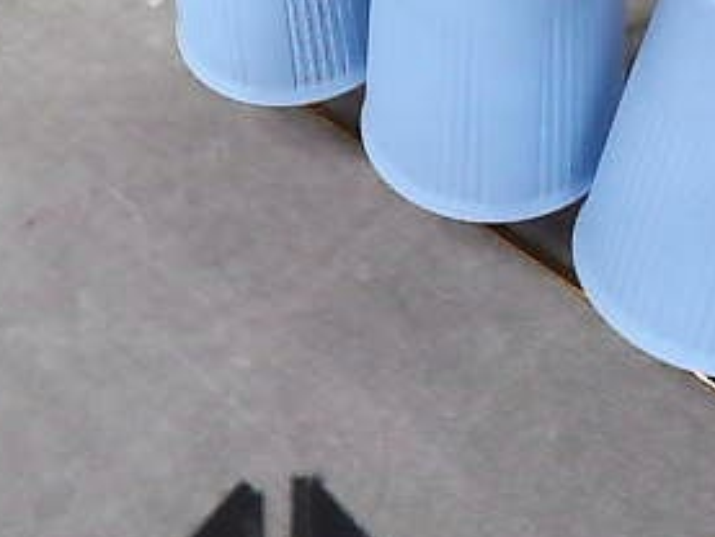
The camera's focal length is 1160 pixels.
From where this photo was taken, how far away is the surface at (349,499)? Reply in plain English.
The surface at (349,499) sits 354 mm from the camera.
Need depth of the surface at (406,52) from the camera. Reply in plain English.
From where the picture was taken, the surface at (406,52) is about 300 mm away.
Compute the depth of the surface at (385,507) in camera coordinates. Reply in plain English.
Measured from the camera, the surface at (385,507) is 351 mm away.
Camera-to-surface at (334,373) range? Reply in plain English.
From the lens, the surface at (334,373) is about 376 mm away.
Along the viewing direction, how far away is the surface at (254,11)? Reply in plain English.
From the lens, the surface at (254,11) is about 344 mm away.
